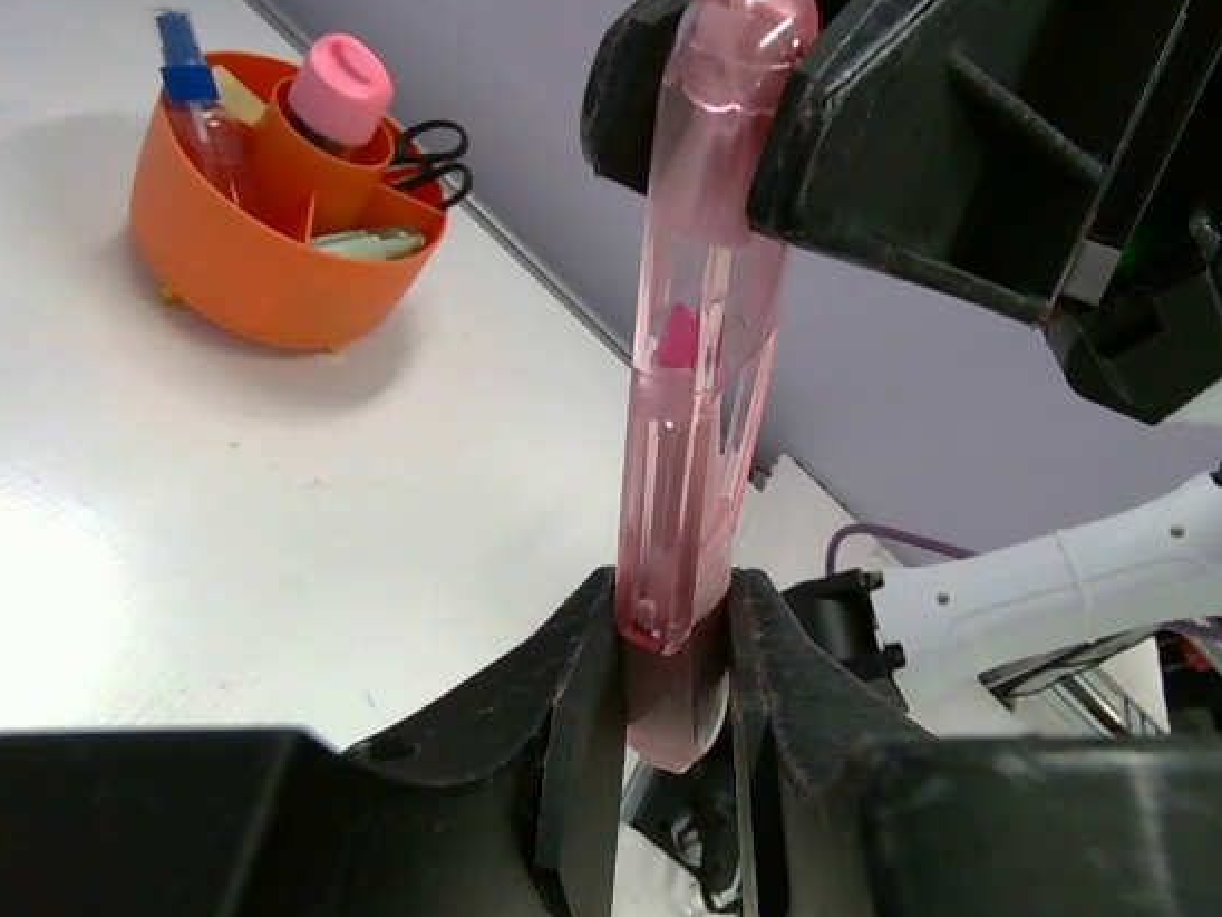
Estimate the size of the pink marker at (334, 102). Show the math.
Real size: about 5.2 cm
Edges: (315, 142), (363, 46)
Size in the image = sqrt((363 - 315)^2 + (142 - 46)^2) = 107 px
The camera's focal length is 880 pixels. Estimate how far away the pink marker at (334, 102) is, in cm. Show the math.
Distance from the camera = focal length * real size / size in the image = 880 * 5.2 / 107 = 42.8 cm
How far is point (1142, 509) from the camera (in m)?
0.440
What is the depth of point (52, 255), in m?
0.434
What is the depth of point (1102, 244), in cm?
14.7
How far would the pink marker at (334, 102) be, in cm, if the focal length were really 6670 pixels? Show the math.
Distance from the camera = focal length * real size / size in the image = 6670 * 5.2 / 107 = 324.1 cm
